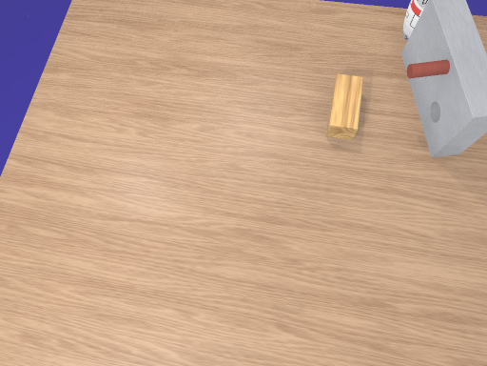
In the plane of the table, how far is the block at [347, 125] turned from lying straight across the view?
Approx. 79 degrees.
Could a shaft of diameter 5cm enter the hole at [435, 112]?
No.
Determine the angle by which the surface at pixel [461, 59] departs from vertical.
Approx. 90 degrees.
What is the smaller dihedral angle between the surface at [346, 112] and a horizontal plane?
Approx. 0 degrees.
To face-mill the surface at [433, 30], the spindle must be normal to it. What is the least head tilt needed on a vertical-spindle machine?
Approx. 90 degrees.
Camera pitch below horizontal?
Approx. 71 degrees.
